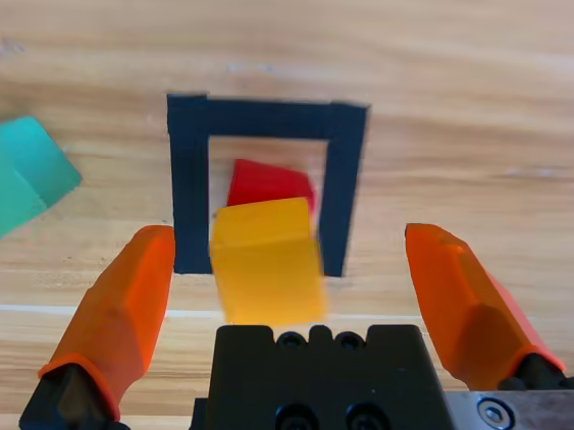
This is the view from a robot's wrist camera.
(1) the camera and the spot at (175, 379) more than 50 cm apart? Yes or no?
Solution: no
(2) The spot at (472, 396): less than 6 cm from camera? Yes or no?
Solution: no
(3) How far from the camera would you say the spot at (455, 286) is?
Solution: 11.3 cm
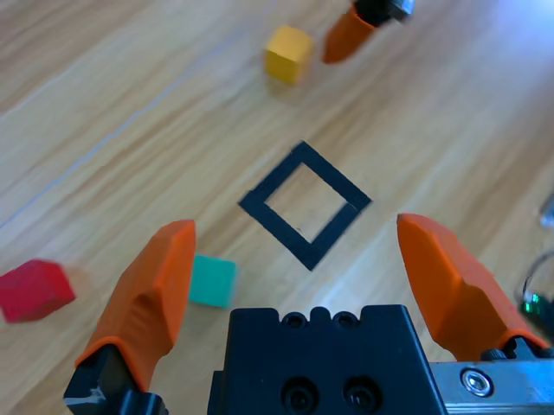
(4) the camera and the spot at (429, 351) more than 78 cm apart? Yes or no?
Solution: no
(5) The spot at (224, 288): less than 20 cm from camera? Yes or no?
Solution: no
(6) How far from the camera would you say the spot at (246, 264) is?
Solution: 34.0 cm
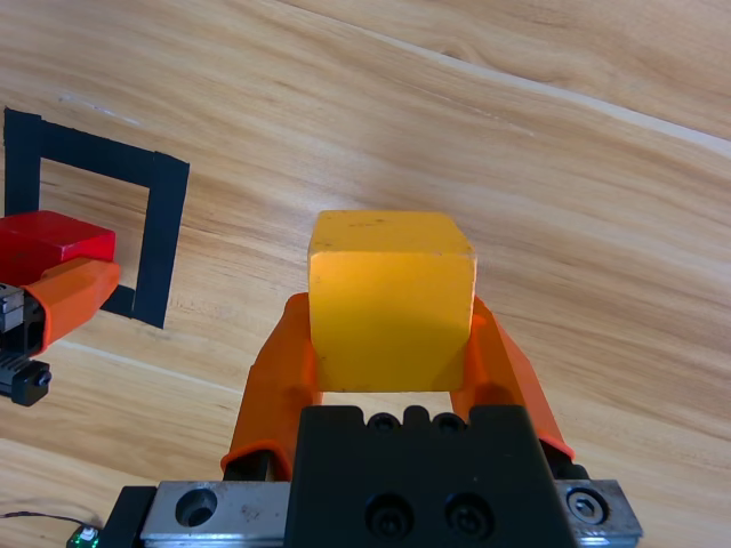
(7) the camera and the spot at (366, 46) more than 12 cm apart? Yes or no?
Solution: yes
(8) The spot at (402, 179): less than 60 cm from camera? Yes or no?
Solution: yes
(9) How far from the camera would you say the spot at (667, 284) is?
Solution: 24.4 cm
